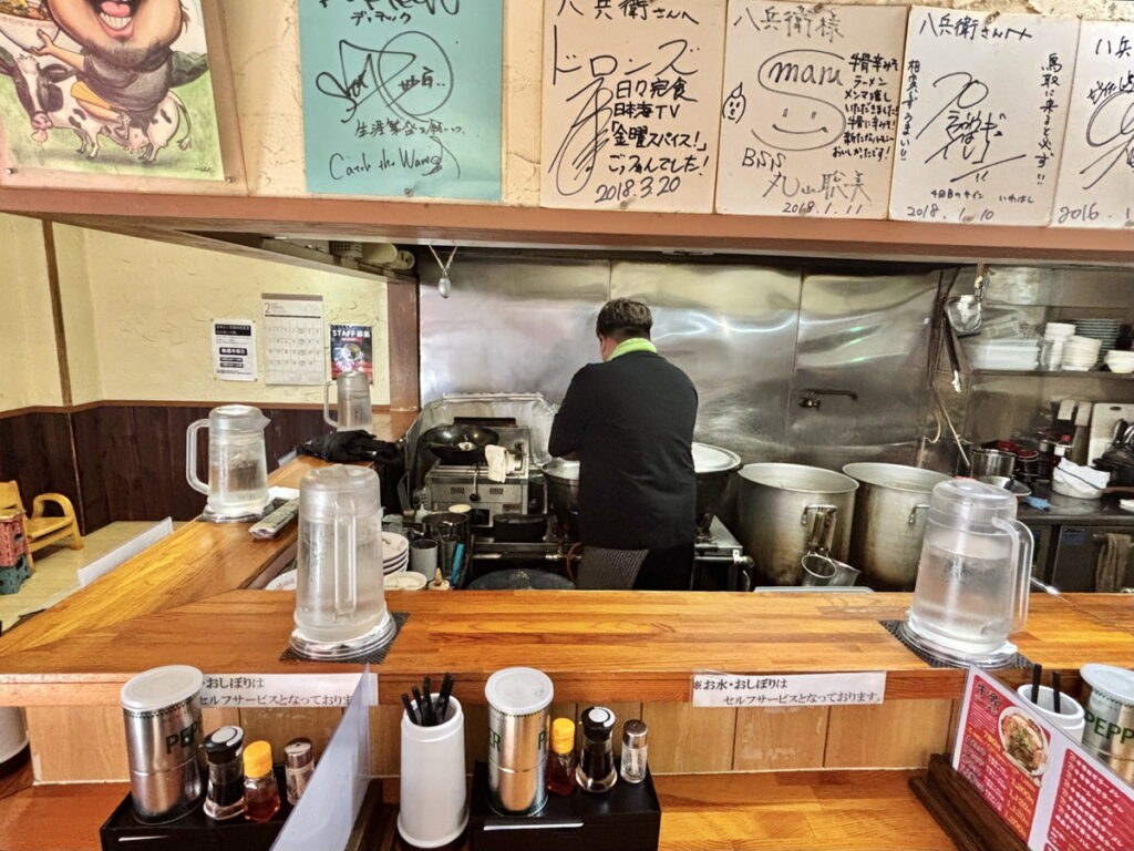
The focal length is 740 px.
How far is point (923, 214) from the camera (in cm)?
95.8
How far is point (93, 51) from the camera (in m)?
0.837
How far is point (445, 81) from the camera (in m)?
0.899
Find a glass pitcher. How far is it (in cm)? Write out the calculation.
Location: (339, 564)
Endpoints: (339, 655), (341, 464)
Size in pixels = √((341 − 339)² + (655 − 464)²) = 191 px
Physical size ≈ 23.1 cm
Depth = focal length × physical size / size in pixels = 740 × 23.1 / 191 = 89.5 cm
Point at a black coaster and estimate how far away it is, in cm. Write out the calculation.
Location: (940, 664)
Endpoints: (879, 622), (1034, 666)
Size in pixels = √((1034 − 879)² + (666 − 622)²) = 161 px
Physical size ≈ 20.2 cm
Depth = focal length × physical size / size in pixels = 740 × 20.2 / 161 = 92.8 cm
